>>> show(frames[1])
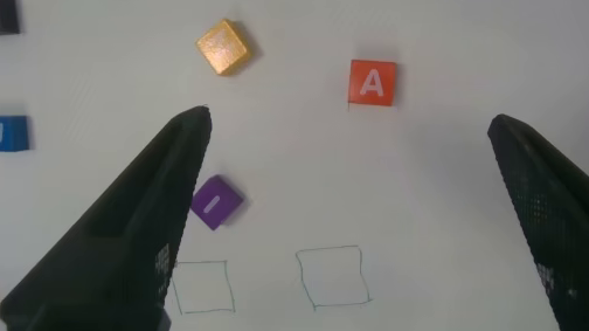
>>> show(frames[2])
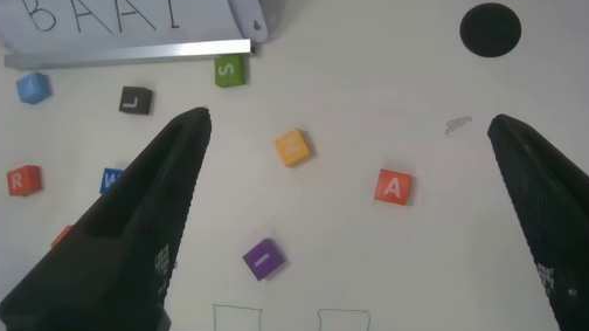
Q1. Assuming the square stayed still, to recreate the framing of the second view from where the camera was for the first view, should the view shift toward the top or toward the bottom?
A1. toward the top

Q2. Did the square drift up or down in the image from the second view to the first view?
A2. up

